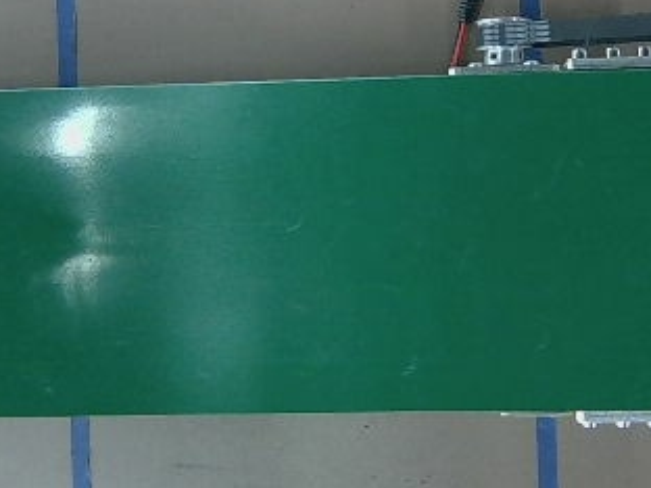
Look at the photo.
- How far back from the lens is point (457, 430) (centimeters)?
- roughly 50.1 cm
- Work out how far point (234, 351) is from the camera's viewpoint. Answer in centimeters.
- roughly 44.6 cm
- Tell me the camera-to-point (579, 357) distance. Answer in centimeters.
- roughly 42.0 cm
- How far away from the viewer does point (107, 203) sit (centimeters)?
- roughly 44.9 cm
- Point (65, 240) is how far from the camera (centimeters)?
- roughly 45.4 cm
